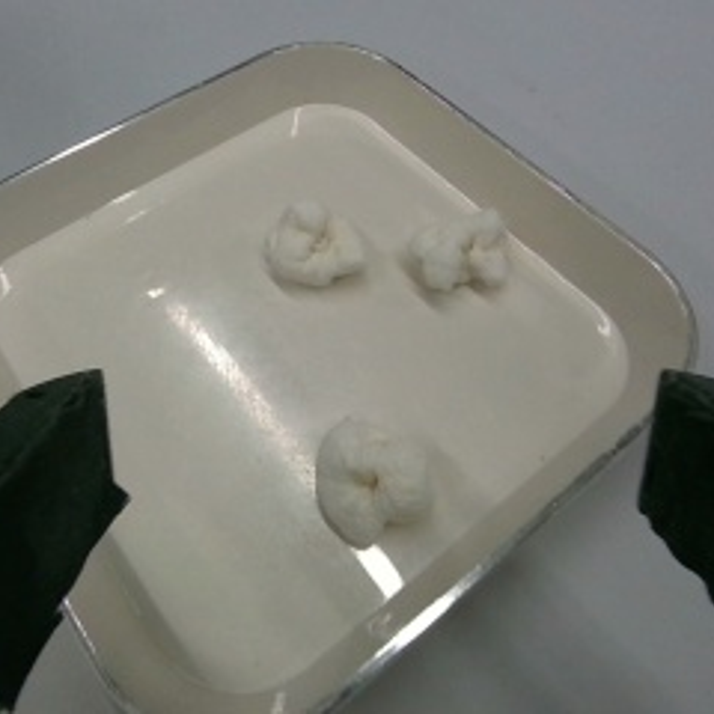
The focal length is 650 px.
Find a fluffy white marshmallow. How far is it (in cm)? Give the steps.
Location: (316, 254)
Endpoints: (276, 229), (355, 269)
Size in the image = √((355 − 276)² + (269 − 229)²) = 89 px
Actual size ≈ 2.3 cm
Distance from the camera = focal length × actual size ÷ size in the image = 650 × 2.3 ÷ 89 = 16.8 cm
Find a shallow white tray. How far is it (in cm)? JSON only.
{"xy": [93, 269], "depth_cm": 17.8}
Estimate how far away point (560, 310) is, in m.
0.167
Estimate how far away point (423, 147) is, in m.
0.193
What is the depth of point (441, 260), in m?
0.162
